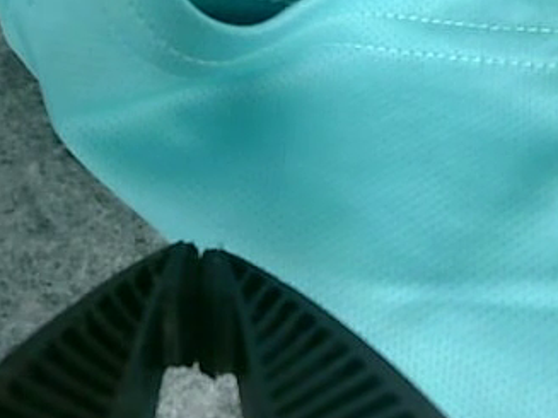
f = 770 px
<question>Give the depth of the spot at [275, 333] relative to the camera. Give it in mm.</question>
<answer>about 109 mm</answer>
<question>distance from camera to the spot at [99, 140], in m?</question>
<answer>about 0.144 m</answer>
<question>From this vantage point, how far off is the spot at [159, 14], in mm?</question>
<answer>about 138 mm</answer>
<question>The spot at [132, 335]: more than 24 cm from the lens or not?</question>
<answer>no</answer>
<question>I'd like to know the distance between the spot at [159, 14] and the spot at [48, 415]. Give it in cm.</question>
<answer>about 7.4 cm</answer>
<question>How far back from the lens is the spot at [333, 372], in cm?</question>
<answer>about 10.1 cm</answer>
